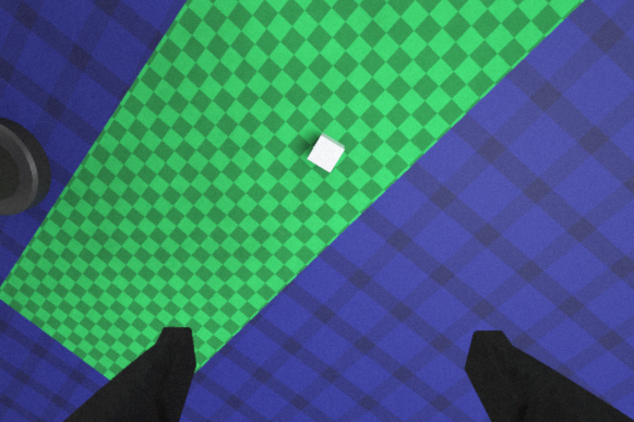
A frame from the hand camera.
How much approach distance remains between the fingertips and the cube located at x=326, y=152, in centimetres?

Counting only the direction the gripper points, the cube located at x=326, y=152 is ahead of the jaw tips by 21.8 centimetres.

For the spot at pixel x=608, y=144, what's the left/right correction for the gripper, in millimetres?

The lateral shift required before the jaws line up with the spot at pixel x=608, y=144 is 230 millimetres right.

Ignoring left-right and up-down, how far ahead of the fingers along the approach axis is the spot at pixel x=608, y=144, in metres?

Ignoring sideways offset, the spot at pixel x=608, y=144 is ahead of the fingertips along the tool axis by 0.217 metres.

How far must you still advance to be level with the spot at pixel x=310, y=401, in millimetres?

The approach-axis offset between the TCP and the spot at pixel x=310, y=401 is 218 millimetres.

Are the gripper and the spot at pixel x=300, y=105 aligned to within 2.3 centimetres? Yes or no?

no

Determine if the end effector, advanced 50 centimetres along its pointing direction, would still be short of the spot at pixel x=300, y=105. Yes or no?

no

